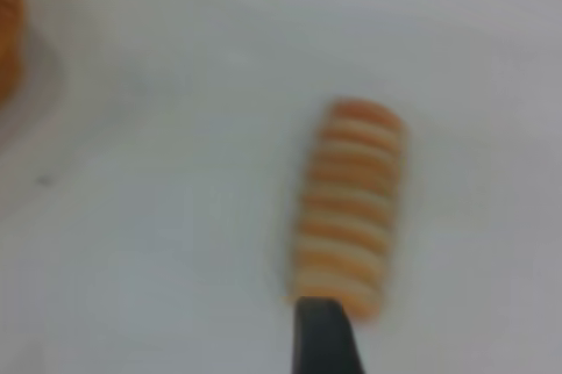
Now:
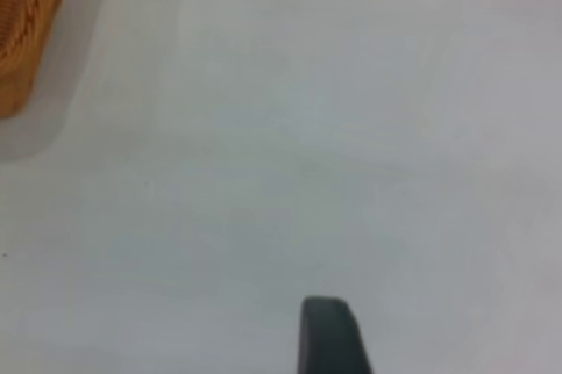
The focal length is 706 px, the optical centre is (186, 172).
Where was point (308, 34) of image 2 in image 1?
[438, 170]
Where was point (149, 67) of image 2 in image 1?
[243, 208]
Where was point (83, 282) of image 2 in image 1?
out of view
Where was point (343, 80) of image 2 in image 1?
[477, 239]
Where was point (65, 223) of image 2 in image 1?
out of view
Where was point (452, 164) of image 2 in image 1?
out of view
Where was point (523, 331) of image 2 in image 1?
out of view
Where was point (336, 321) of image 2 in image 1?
on the gripper
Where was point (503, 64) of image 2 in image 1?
out of view
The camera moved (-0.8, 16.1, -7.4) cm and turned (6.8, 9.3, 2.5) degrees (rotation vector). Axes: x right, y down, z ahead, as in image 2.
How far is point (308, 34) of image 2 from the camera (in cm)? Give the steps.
Match in image 1: (438, 170)
Lens distortion: small
Corrected for the turn = (438, 170) rotated by (-6.8, -9.3, -2.5) degrees = (317, 244)
Parallax in y = 244 - 34 = 210 px
Pixels from centre = 244 - 172 = 72 px
Depth = (focal length * move down - pixels from centre * move ahead) / parallax = (706 * 16.1 - 72 * (-7.4)) / 210 = (11366.6 - (-532.8)) / 210 = 11899.4 / 210 = 56.7 cm
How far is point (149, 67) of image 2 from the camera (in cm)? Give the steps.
Match in image 1: (243, 208)
Lens distortion: small
Corrected for the turn = (243, 208) rotated by (-6.8, -9.3, -2.5) degrees = (131, 293)
Parallax in y = 293 - 67 = 226 px
Pixels from centre = 293 - 172 = 121 px
Depth = (focal length * move down - pixels from centre * move ahead) / parallax = (706 * 16.1 - 121 * (-7.4)) / 226 = (11366.6 - (-895.4)) / 226 = 12262 / 226 = 54.3 cm
